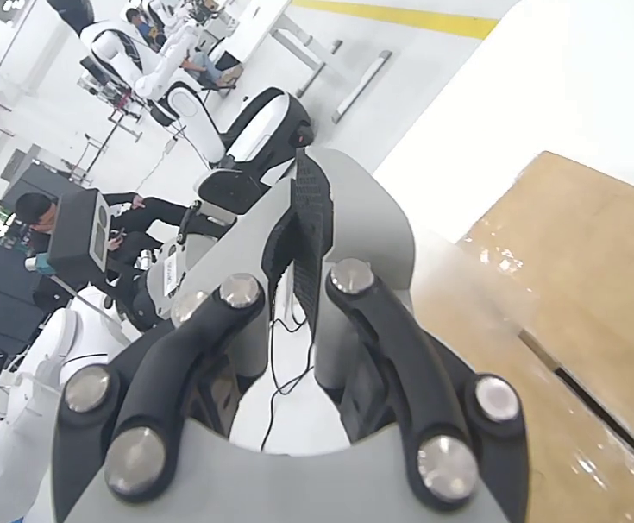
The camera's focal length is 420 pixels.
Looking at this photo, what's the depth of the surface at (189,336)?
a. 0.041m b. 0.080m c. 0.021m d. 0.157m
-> b. 0.080m
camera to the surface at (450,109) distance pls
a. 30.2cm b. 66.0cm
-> b. 66.0cm
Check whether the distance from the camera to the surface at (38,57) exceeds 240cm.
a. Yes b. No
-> a. Yes
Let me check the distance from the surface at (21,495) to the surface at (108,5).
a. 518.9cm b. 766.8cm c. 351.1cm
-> b. 766.8cm
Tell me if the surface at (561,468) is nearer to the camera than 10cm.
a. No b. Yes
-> a. No
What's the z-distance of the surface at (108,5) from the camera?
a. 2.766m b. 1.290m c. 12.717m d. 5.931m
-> d. 5.931m
